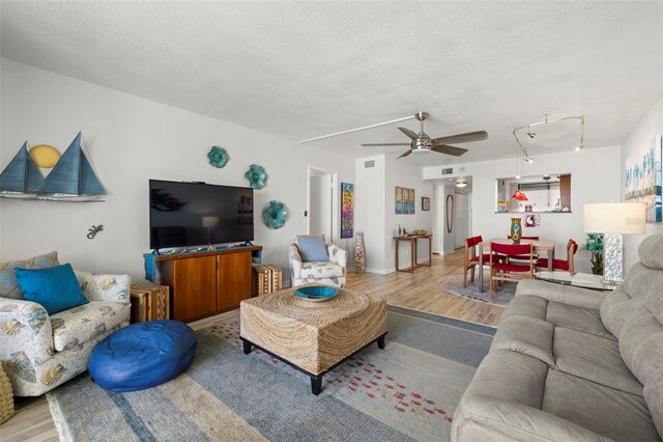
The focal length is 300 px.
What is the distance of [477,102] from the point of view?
3.27 meters

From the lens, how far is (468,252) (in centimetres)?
481

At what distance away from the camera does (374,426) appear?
1706 millimetres

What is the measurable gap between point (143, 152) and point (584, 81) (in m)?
4.53

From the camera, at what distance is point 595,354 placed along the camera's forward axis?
1.57m

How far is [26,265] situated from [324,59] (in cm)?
286

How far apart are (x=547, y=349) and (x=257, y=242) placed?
3753 mm

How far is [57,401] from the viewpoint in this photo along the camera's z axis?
75.6 inches

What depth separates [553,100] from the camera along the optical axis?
3.20 meters

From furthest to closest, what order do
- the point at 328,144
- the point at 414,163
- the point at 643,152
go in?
the point at 414,163 → the point at 328,144 → the point at 643,152

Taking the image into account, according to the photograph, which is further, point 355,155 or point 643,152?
point 355,155

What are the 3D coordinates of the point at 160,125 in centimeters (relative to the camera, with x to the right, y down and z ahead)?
(-200, -112, 347)

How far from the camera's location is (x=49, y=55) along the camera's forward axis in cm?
245

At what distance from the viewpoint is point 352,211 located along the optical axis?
21.0ft

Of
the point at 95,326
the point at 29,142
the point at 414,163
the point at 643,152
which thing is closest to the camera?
the point at 95,326

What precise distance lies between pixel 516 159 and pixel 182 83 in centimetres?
630

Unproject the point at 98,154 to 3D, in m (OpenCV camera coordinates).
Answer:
(-2.36, -0.68, 3.02)

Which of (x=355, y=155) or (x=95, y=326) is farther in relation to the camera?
(x=355, y=155)

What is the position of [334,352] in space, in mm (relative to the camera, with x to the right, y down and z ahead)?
(18, 932, 2117)

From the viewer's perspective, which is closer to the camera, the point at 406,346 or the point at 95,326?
the point at 95,326

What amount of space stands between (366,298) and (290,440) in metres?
1.29

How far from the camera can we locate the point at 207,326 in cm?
320

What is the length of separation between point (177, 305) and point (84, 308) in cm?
94
